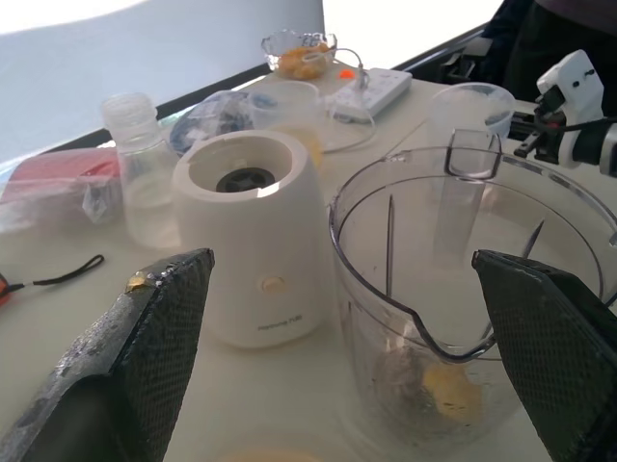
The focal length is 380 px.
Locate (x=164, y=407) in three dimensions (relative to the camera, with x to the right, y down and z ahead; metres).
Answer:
(-0.025, 0.031, 0.067)

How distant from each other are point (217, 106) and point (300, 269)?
0.431 meters

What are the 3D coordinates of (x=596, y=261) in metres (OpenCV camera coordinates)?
(0.128, 0.013, 0.163)

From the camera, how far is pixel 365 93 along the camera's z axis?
2.093 ft

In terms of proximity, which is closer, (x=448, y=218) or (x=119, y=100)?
(x=448, y=218)

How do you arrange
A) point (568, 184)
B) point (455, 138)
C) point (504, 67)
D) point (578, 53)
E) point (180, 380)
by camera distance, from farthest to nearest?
point (504, 67) > point (578, 53) > point (455, 138) > point (568, 184) > point (180, 380)

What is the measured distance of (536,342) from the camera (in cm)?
7.4

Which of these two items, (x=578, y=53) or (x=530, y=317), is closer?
(x=530, y=317)

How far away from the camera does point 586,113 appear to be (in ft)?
1.140

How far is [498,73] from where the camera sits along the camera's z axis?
0.828m

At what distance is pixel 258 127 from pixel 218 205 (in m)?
0.244

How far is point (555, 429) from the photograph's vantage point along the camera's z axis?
0.069 metres

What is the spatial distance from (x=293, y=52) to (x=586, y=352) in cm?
81.2

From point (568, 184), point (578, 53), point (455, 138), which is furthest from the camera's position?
point (578, 53)

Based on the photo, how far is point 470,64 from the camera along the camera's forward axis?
0.814m

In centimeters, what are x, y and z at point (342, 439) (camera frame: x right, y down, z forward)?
(2.7, 15.0, 27.2)

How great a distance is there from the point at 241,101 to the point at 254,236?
1.430ft

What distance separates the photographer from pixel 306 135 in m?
0.491

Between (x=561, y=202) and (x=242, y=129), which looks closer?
(x=561, y=202)

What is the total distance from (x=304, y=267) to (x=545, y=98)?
11.44 inches

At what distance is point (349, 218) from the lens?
0.207 m

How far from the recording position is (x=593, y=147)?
341mm

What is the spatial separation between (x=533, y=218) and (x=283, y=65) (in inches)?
26.13
